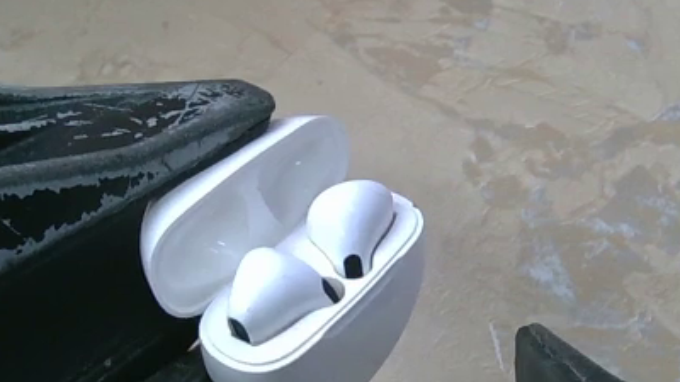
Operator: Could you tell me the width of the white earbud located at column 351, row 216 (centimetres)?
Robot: 1.4
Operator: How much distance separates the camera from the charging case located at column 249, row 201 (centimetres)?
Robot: 11.4
